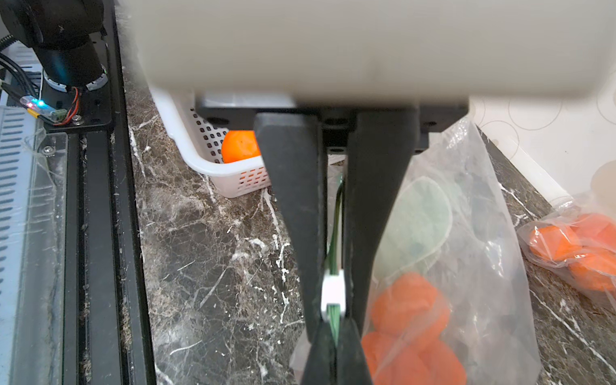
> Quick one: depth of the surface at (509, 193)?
Around 51.2 centimetres.
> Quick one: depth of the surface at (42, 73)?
Around 41.8 centimetres.
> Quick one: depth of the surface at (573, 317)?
Around 38.1 centimetres.
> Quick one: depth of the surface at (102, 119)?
Around 40.0 centimetres.
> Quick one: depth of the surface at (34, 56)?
Around 44.0 centimetres.
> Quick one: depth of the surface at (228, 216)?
Around 36.8 centimetres.
